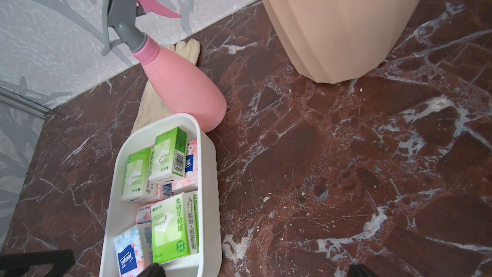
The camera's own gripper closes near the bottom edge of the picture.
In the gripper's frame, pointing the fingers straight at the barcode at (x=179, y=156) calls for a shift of 11.7 centimetres left and 3.5 centimetres down.
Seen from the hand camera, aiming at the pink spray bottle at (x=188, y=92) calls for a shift up.
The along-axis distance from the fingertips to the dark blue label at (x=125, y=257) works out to 11.4 centimetres.
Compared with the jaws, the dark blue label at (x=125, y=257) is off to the left.
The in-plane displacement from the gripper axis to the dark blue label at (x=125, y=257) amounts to 17.6 centimetres left and 13.5 centimetres down.
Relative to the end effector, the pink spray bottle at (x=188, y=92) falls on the left.
